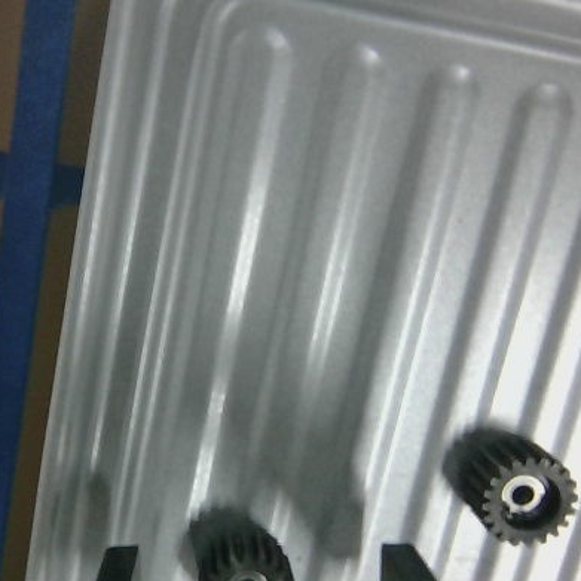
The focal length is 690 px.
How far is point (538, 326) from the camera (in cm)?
15.3
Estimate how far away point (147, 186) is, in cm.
14.4
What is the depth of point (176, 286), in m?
0.150
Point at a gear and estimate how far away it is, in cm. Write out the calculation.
Location: (513, 485)
Endpoints: (479, 517), (544, 452)
Apparent size = sqrt((544 - 479)**2 + (517 - 452)**2) = 92 px
Physical size ~ 2.0 cm
Distance = focal length * physical size / apparent size = 690 * 2.0 / 92 = 15.0 cm
